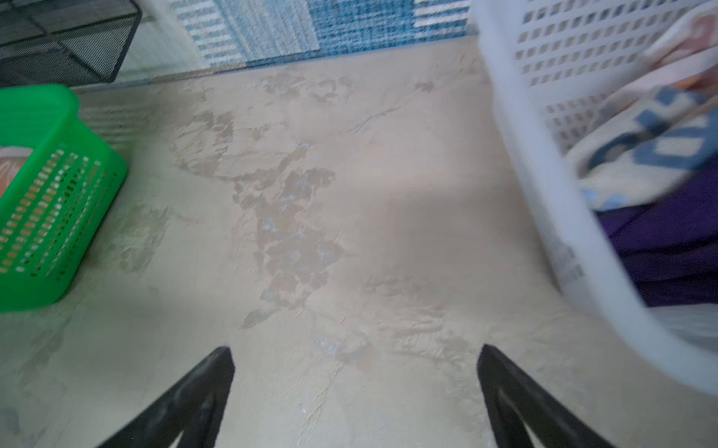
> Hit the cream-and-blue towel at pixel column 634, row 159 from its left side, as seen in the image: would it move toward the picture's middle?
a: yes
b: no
b
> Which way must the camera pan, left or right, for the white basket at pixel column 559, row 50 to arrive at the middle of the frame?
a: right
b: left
a
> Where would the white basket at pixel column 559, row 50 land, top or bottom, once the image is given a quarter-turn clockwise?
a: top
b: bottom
b
